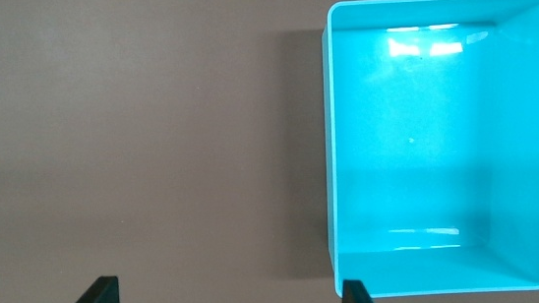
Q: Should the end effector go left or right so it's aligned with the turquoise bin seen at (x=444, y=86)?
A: right
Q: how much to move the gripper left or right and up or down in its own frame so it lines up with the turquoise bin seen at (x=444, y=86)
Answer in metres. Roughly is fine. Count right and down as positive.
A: 0.25, -0.10
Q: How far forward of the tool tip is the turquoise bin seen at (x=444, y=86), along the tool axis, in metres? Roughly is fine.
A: 0.34
